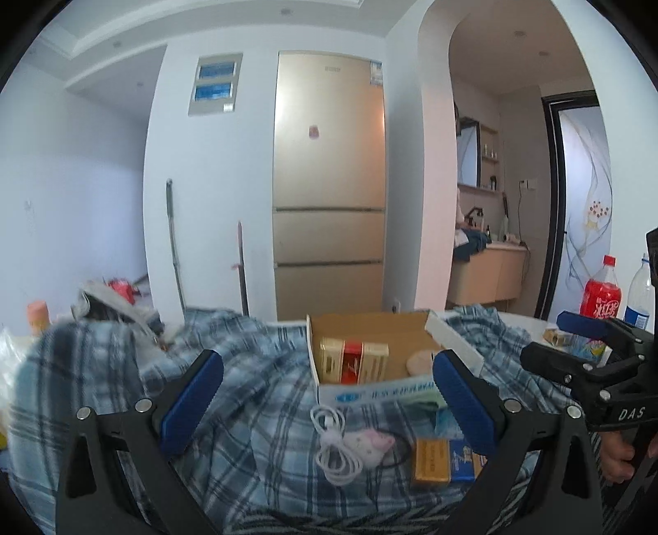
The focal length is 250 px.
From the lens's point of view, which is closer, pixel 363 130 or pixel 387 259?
pixel 363 130

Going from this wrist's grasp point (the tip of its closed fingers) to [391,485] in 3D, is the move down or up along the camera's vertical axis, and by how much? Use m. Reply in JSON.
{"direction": "down", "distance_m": 0.150}

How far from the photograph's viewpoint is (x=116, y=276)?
91.07 inches

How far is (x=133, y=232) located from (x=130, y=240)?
0.422 ft

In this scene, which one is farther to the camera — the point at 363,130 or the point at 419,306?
the point at 419,306

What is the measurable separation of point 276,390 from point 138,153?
393.4 centimetres

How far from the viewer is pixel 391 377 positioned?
0.334 metres

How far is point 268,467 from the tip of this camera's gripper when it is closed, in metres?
0.153

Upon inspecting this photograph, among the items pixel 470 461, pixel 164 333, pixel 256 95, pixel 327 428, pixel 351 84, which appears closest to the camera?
pixel 470 461

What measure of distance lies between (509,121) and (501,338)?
2376 mm

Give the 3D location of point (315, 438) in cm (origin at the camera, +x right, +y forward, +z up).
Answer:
(-1.4, 22.8, -17.0)

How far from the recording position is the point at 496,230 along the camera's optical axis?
6.139 feet

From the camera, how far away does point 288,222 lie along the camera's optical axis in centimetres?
107.7

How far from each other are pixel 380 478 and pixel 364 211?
1.078 metres

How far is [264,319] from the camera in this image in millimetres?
1699

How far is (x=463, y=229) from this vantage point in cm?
140.3

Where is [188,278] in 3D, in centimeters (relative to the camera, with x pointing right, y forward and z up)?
(-95.2, 152.4, -0.7)

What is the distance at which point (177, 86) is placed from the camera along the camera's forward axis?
113.2cm

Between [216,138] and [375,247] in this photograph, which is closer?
[375,247]

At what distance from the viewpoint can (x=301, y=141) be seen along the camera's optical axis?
3.245 ft

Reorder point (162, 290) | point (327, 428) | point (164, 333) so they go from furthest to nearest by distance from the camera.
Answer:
point (162, 290) > point (164, 333) > point (327, 428)

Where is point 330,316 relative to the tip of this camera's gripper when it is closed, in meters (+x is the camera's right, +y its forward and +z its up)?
(0.003, 0.312, -0.034)

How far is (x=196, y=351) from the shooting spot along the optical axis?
0.315 meters

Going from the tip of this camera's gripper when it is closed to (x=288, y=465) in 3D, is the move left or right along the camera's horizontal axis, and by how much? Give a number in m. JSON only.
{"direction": "left", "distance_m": 0.039}

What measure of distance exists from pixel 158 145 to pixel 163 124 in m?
0.156

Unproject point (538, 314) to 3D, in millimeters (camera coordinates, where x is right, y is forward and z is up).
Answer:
(1750, 1548, -307)

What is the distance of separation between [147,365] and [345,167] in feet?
3.471
